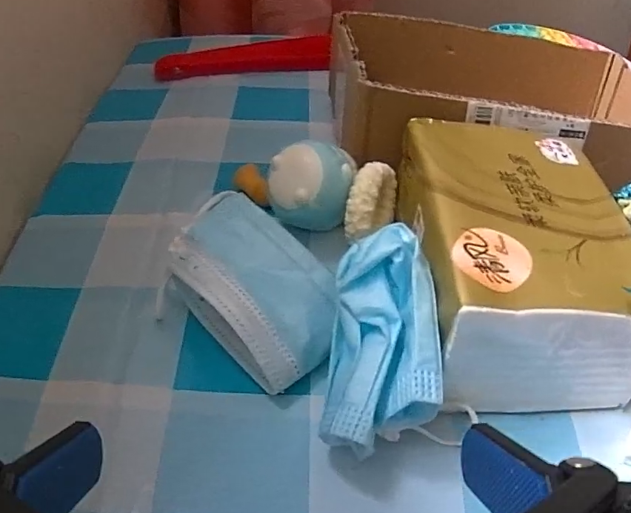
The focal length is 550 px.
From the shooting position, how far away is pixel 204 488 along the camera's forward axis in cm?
18.2

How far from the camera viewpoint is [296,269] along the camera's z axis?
0.755 feet

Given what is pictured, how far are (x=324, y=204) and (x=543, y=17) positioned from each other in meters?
1.14

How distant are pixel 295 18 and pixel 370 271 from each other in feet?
1.48

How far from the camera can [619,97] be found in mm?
374

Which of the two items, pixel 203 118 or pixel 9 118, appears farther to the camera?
pixel 203 118

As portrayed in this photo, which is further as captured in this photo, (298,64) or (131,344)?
(298,64)

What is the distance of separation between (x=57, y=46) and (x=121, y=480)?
0.28 meters

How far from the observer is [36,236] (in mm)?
282

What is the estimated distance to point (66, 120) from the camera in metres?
0.35

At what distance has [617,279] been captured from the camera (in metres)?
0.19

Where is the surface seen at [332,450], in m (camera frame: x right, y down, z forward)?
(0.007, 0.072, 0.197)

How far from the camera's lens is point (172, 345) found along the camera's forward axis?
23.1 cm

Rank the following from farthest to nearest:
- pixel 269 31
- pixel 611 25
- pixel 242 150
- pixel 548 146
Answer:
pixel 611 25 → pixel 269 31 → pixel 242 150 → pixel 548 146

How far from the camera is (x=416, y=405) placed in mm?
176

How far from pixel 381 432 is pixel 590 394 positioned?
3.63 inches

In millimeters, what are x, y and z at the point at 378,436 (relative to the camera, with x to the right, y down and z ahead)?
(25, 68, 202)

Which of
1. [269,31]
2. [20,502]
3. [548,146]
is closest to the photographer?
[20,502]

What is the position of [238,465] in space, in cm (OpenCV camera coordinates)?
(-2.8, 7.6, 19.0)

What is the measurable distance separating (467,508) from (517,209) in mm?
117

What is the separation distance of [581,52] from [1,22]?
40.0 cm

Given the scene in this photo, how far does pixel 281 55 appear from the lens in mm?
448

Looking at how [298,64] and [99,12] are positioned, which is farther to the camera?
[298,64]
